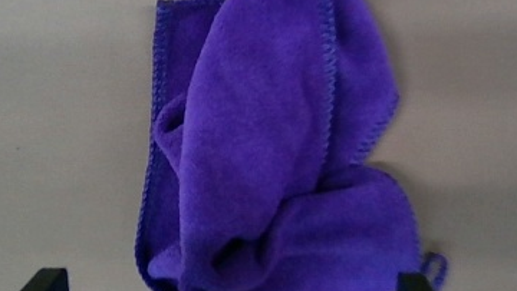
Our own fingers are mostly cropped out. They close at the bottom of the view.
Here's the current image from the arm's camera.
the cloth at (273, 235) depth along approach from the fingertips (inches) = 2
